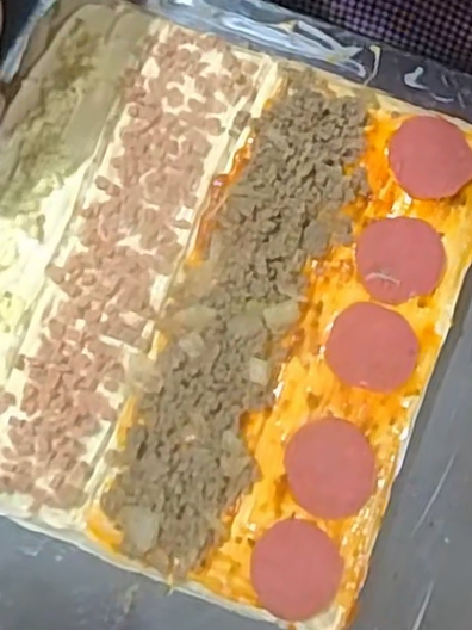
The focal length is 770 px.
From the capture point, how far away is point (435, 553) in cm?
38.4

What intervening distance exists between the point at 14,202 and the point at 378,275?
0.603ft

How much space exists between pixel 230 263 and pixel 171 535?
0.411 ft

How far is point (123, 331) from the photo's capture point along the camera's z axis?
1.253ft

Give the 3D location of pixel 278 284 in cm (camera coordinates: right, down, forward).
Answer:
(2.1, -1.6, 37.0)

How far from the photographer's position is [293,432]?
37.1cm

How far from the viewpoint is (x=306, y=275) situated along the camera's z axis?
376 millimetres

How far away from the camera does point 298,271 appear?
373mm

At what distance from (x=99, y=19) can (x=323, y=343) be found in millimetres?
205

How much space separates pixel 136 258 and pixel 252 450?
0.348ft

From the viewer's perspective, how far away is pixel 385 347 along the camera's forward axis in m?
0.37

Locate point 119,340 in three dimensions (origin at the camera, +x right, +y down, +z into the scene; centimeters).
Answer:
(-5.5, 1.0, 38.3)

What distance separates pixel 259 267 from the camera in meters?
0.37

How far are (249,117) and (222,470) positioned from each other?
171mm

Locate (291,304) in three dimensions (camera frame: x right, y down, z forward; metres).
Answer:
(0.027, -0.006, 0.369)

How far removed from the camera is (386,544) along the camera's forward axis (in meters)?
0.39

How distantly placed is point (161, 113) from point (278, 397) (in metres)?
0.15

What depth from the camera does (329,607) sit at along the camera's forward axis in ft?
1.21
